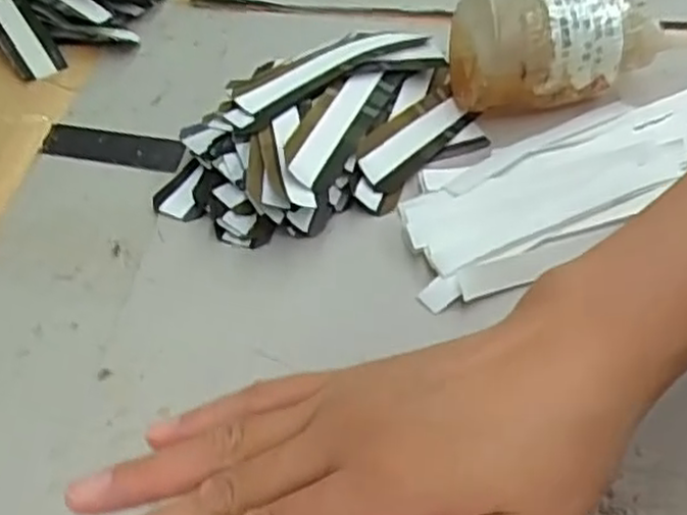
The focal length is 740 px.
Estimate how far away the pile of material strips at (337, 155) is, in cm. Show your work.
Edge pixels: (154, 212), (459, 108)
Physical size ≈ 18.6 cm
Size in pixels = √((459 - 154)² + (212 - 108)²) = 322 px
Distance from the camera = focal length · physical size / size in pixels = 740 · 18.6 / 322 = 42.7 cm
